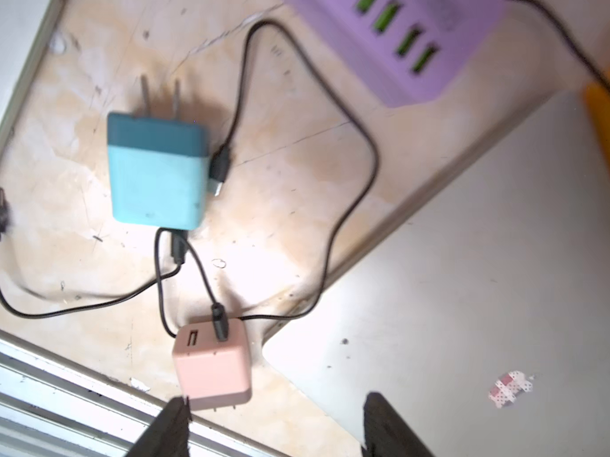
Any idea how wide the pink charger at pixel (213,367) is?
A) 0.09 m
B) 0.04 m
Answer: B
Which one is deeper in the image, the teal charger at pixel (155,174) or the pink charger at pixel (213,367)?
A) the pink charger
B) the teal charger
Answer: A
